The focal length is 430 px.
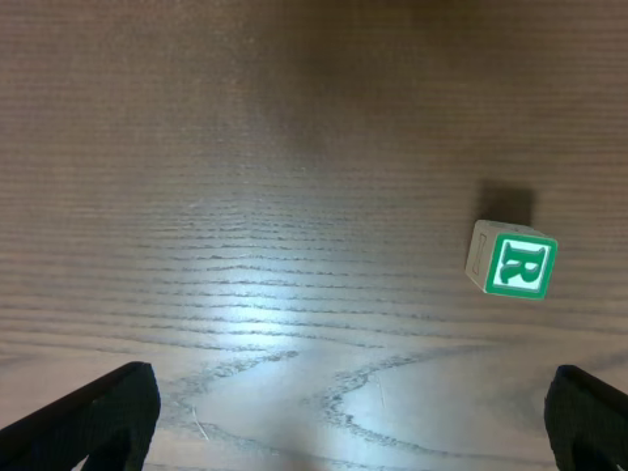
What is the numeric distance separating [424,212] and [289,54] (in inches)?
4.01

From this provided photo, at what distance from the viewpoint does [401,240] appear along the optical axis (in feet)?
0.723

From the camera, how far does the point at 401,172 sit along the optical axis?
0.697 ft

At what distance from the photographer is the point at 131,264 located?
0.231 metres

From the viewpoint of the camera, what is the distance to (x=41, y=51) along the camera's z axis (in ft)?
0.686

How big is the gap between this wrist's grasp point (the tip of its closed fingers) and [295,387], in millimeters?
158

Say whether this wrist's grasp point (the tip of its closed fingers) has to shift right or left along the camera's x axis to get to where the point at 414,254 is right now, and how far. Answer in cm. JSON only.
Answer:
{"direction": "right", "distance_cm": 4.6}

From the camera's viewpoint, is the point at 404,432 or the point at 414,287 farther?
the point at 404,432

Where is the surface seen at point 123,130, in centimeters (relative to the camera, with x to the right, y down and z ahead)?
(-9.2, -5.2, 21.5)

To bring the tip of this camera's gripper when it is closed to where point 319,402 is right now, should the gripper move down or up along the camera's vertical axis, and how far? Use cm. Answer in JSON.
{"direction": "down", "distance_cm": 6.2}

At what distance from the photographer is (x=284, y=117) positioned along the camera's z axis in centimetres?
21.0

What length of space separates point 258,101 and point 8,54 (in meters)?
0.118

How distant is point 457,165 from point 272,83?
0.100 m

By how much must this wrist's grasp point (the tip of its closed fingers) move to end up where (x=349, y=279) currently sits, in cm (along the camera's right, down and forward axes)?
(1.3, -1.1, 13.2)

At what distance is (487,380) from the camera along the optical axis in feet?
0.775

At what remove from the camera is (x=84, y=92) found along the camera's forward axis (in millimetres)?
212

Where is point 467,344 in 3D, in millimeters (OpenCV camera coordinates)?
(87, 61, 232)

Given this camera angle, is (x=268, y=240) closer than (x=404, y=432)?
Yes

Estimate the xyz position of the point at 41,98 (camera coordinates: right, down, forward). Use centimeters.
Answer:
(-13.0, -6.6, 21.4)

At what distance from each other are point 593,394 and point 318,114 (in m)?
0.168

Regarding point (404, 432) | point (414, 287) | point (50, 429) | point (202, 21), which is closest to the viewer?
point (50, 429)

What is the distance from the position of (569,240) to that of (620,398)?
168 millimetres

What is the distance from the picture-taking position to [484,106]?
0.203 m

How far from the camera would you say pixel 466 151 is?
20.8cm

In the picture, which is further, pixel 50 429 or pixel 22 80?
pixel 22 80

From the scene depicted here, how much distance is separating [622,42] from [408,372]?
201 mm

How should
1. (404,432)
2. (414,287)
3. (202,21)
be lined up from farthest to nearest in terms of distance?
(404,432)
(414,287)
(202,21)
